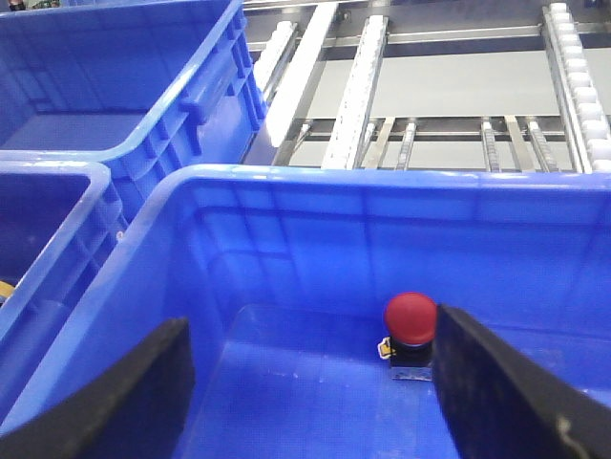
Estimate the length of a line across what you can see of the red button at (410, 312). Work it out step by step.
Real span ≈ 3.4 cm
Edge pixels: (410, 293), (410, 344)
Apparent span = 344 - 293 = 51 px
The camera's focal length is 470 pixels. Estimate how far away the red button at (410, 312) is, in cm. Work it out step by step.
Distance from the camera = focal length × real span / apparent span = 470 × 3.4 / 51 = 31.3 cm
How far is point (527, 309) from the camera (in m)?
0.342
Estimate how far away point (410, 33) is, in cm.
86.6
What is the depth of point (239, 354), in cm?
39.5
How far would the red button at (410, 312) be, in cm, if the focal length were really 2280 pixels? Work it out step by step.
Distance from the camera = focal length × real span / apparent span = 2280 × 3.4 / 51 = 152.0 cm
